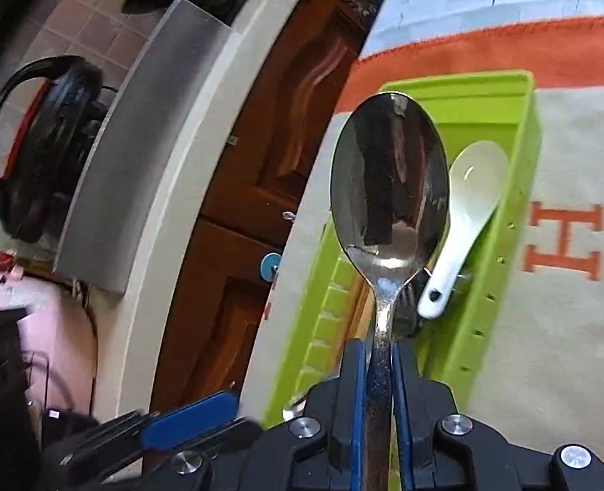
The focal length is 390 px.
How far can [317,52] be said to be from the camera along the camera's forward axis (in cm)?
49.6

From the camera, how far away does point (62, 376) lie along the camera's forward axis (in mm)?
405

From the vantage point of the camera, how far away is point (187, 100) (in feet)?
1.420

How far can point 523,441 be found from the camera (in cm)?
16.2

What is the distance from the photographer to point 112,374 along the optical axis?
1.281ft

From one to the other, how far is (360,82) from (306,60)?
15.9cm

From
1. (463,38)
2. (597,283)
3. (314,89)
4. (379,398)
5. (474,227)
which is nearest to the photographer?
(379,398)

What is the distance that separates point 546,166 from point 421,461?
0.205 metres

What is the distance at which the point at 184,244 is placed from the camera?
393mm

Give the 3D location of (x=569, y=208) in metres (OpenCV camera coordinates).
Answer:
(0.152, -0.023, 0.181)

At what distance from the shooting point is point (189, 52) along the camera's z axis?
0.420 meters

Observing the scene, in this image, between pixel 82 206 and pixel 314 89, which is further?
pixel 314 89

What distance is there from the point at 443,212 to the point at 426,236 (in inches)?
0.41

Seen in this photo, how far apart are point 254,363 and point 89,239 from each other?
22.7 cm

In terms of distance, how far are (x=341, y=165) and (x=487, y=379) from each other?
150 mm

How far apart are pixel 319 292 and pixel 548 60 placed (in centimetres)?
23.9

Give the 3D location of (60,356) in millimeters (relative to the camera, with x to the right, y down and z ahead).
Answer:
(-320, 135, 412)

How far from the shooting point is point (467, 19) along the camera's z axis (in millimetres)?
291

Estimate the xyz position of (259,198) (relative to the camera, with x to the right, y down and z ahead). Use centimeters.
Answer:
(-5.4, -5.8, 47.2)

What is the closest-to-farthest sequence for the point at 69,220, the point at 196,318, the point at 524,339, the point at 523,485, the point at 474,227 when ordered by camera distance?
the point at 523,485, the point at 524,339, the point at 474,227, the point at 69,220, the point at 196,318

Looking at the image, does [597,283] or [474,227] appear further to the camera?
[474,227]

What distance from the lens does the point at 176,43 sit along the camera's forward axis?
1.335 feet

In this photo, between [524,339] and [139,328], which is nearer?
[524,339]
